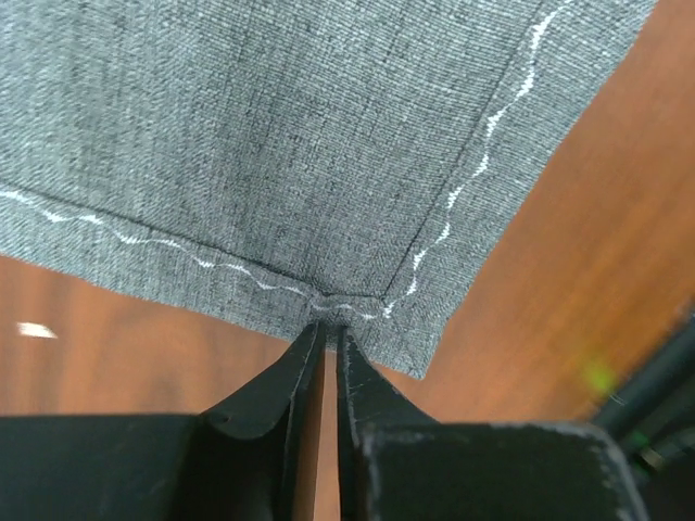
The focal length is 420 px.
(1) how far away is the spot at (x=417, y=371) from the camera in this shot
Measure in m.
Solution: ~0.161 metres
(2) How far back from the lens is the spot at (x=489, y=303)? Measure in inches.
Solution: ~5.8 inches
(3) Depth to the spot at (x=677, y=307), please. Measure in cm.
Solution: ~15.1 centimetres
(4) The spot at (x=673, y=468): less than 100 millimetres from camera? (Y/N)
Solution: N
